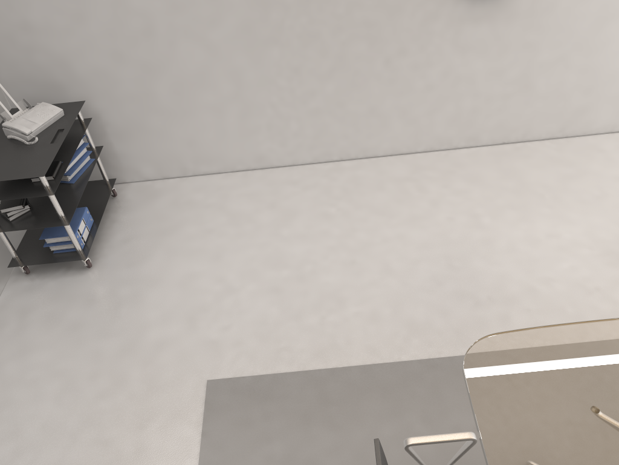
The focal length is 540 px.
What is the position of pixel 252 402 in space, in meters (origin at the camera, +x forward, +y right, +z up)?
(2.98, -0.31, -0.94)

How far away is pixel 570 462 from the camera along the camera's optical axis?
6.16 feet

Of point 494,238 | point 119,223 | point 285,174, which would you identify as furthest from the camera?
point 285,174

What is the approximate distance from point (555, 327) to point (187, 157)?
3259mm

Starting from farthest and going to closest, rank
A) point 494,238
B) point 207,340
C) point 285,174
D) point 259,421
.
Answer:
1. point 285,174
2. point 494,238
3. point 207,340
4. point 259,421

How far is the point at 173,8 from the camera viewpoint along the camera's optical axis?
3757 millimetres

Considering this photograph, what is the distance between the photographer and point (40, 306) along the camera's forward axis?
3672 mm

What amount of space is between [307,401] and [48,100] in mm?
3057

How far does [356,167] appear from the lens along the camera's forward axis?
15.0 ft

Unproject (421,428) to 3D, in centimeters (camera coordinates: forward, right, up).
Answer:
(278, 58, -102)

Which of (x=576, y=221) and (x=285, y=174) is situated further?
(x=285, y=174)

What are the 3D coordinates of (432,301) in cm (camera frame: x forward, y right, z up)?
(341, 78, -44)

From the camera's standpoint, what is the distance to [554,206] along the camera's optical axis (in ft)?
13.1

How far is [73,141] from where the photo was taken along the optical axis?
12.8ft

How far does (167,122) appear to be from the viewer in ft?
14.2

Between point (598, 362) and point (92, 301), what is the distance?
3046 millimetres

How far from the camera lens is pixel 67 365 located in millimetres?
3280

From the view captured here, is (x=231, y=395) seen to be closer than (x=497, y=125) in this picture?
Yes

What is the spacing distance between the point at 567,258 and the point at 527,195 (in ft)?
2.26

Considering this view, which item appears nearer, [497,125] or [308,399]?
[308,399]

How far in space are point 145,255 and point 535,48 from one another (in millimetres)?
3340

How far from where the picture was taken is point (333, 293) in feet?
11.6

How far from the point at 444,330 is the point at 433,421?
61cm
